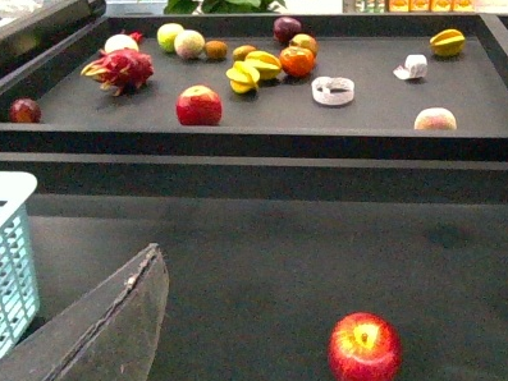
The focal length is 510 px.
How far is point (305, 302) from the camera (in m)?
0.66
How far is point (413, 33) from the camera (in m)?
1.51
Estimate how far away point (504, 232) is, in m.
0.77
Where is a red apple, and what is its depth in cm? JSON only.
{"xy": [362, 352], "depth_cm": 53.0}
